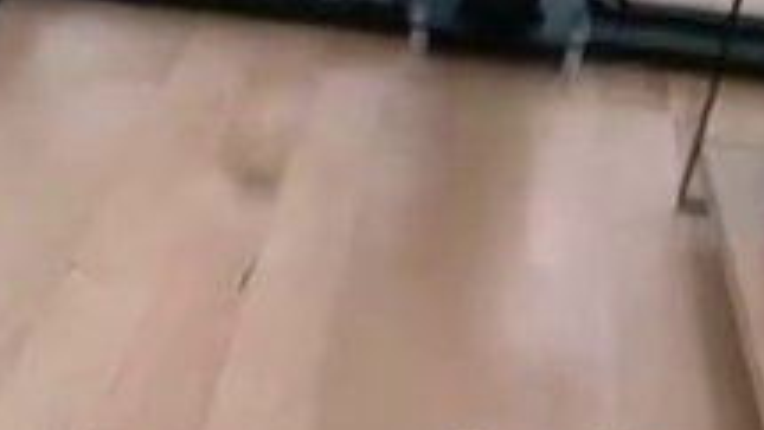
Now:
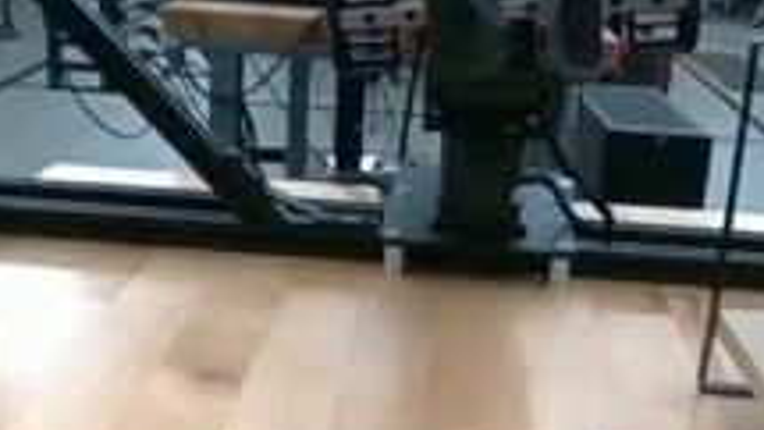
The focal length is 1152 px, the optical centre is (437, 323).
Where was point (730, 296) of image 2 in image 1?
[727, 89]
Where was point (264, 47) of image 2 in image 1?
out of view
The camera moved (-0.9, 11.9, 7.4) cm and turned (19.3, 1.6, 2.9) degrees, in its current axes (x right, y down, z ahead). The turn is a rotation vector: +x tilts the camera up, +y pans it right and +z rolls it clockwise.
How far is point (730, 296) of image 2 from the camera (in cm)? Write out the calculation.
In image 1: (727, 89)
Lens distortion: small
Corrected for the turn = (727, 89) rotated by (-19.3, -1.6, -2.9) degrees = (687, 468)
Parallax in y = 468 - 296 = 172 px
Pixels from centre = 468 - 323 = 145 px
Depth = (focal length * move down - pixels from centre * move ahead) / parallax = (1152 * 11.9 - 145 * 7.4) / 172 = (13708.8 - 1073) / 172 = 12635.8 / 172 = 73.5 cm
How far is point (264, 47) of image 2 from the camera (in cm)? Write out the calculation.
In image 1: out of view, so can't triangulate
Depth by eye: about 200.4 cm
